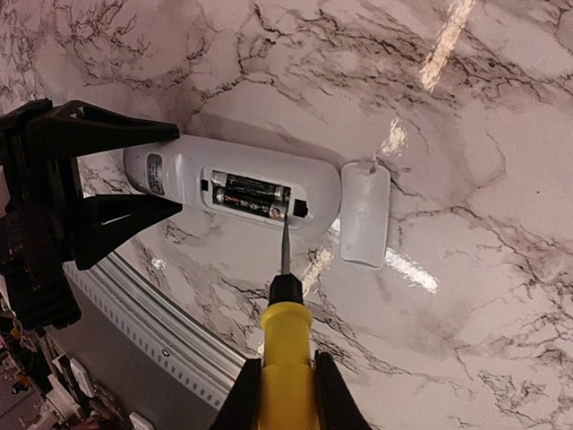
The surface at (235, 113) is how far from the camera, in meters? 0.180 m.
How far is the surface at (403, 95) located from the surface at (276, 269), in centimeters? 13.4 cm.
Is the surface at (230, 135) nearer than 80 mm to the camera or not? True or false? False.
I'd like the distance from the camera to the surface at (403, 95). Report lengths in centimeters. 13.8 cm.
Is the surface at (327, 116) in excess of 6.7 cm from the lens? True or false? True.
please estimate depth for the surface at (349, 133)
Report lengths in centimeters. 15.6 cm.
